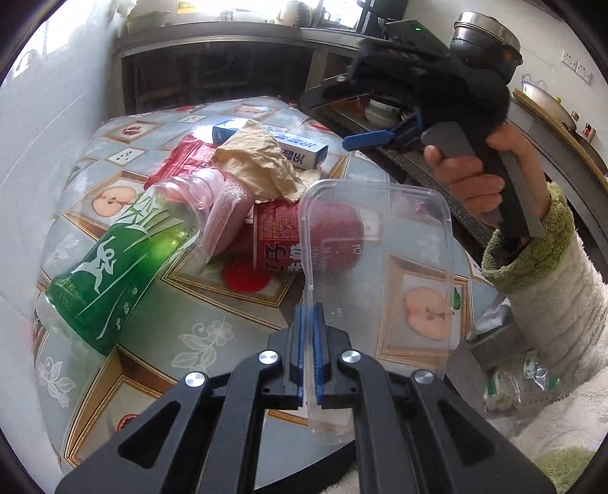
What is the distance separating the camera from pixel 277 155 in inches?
7.98

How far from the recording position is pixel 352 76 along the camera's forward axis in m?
0.118

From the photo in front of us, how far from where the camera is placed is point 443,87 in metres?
0.106

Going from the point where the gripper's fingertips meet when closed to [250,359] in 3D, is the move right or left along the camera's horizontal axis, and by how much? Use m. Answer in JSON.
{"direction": "left", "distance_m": 0.019}

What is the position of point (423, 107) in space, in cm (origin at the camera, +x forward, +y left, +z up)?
(12.8, -8.6, 10.7)

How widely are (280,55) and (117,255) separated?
5.200ft

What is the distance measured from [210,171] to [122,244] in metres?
0.111

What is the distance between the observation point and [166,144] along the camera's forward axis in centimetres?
33.9

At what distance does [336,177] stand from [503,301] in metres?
0.740

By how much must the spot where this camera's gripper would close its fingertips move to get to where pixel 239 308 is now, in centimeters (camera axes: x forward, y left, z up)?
(5.9, 5.5, -1.0)

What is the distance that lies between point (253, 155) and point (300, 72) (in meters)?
1.321

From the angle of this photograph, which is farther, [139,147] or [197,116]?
[197,116]

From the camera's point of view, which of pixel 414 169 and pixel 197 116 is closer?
pixel 197 116

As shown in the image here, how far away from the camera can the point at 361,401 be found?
0.061m

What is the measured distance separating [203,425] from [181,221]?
0.157m

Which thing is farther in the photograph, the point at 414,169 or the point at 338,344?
the point at 414,169

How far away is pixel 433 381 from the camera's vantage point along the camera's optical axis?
62 millimetres

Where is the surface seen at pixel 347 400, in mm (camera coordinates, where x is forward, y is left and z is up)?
(67, -15, -49)

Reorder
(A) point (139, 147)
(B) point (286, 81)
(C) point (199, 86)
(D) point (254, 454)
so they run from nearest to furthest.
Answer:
(D) point (254, 454) → (A) point (139, 147) → (C) point (199, 86) → (B) point (286, 81)

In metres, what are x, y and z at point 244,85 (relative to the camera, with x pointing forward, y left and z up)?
(1.157, 0.378, 1.077)

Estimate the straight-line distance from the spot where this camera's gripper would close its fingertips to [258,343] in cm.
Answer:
6.7

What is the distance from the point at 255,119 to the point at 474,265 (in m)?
0.520

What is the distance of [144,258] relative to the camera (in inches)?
5.59

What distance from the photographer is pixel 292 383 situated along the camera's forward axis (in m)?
0.072

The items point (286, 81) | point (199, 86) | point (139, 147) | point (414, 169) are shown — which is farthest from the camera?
point (286, 81)

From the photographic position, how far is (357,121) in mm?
915

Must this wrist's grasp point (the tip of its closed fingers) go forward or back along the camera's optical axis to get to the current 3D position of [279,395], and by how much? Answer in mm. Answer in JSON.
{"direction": "back", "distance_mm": 63}
